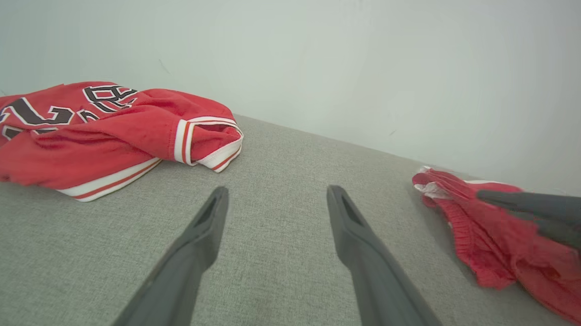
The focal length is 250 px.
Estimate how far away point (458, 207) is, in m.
0.261
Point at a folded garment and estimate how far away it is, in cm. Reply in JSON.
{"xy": [486, 246], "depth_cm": 23.0}
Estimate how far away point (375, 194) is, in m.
0.313
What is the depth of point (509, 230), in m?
0.216
